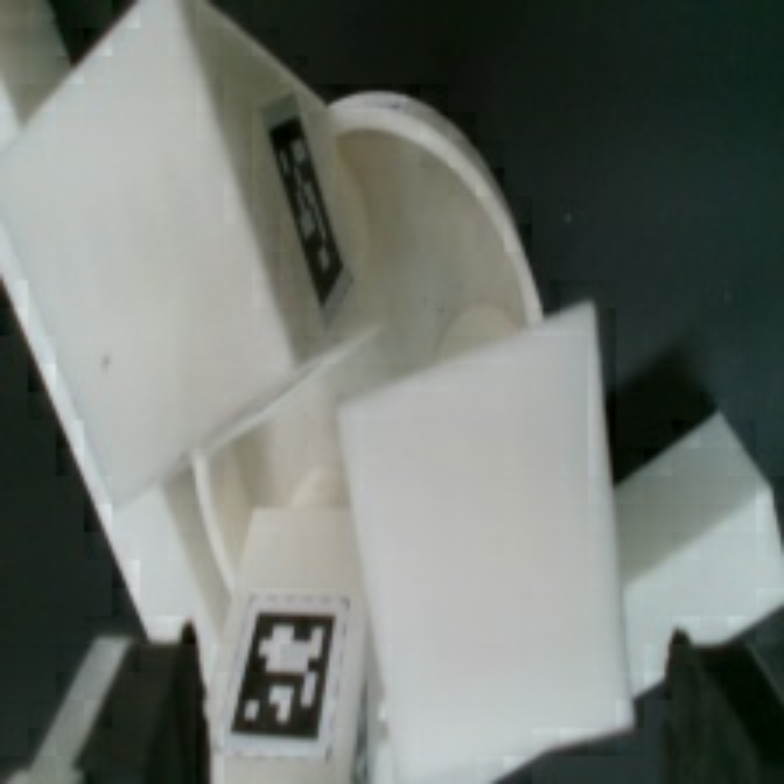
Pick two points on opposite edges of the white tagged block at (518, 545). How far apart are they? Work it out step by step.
Real span ≈ 3.5 cm
Edges: (366, 562), (613, 535)
Span in the image = √((613 - 366)² + (562 - 535)²) = 248 px
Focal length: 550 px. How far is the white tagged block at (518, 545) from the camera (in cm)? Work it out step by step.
Distance = focal length × real span / span in the image = 550 × 3.5 / 248 = 7.8 cm
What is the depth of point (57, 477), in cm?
19.5
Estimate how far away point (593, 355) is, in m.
0.07
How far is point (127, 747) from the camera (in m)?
0.07
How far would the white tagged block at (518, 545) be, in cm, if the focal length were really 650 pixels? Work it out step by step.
Distance = focal length × real span / span in the image = 650 × 3.5 / 248 = 9.2 cm
